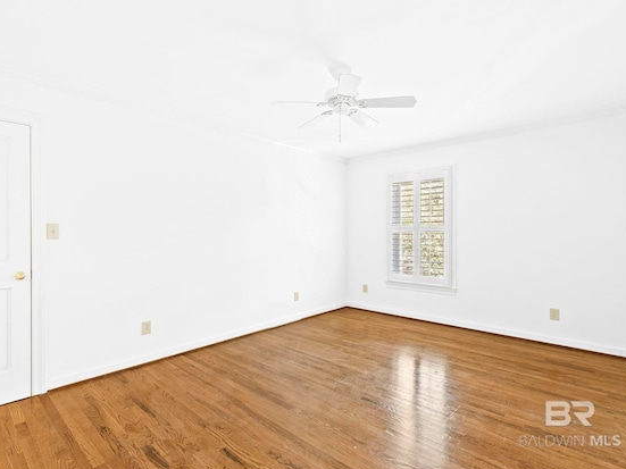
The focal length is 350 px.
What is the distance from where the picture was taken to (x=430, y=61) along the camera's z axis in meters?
2.42

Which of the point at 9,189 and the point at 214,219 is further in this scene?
the point at 214,219

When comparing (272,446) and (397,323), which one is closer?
(272,446)

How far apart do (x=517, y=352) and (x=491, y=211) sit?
1.56 m

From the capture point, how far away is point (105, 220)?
285 centimetres

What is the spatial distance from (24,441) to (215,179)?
8.39 ft

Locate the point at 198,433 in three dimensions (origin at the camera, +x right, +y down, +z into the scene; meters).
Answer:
(-0.68, 1.18, 2.05)

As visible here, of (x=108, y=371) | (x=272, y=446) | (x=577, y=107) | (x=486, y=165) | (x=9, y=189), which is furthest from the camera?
(x=486, y=165)

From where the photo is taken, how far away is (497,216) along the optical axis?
4118 mm

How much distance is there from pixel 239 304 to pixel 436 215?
272 centimetres

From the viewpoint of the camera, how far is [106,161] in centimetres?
285

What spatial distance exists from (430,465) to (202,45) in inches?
106

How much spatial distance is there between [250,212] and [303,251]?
1065 mm

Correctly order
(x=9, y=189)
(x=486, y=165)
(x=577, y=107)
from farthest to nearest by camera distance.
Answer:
1. (x=486, y=165)
2. (x=577, y=107)
3. (x=9, y=189)

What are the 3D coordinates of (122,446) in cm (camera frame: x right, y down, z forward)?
(-106, 118, 189)

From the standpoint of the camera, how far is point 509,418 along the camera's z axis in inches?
89.1

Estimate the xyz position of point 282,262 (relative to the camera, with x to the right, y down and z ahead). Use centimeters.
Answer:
(-40, 36, 448)

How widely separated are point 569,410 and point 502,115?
2.59 metres

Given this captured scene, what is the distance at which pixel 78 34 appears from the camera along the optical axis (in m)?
1.99

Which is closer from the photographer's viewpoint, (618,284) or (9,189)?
(9,189)

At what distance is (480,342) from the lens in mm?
3818

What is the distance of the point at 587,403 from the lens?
249 centimetres

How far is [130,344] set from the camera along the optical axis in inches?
118
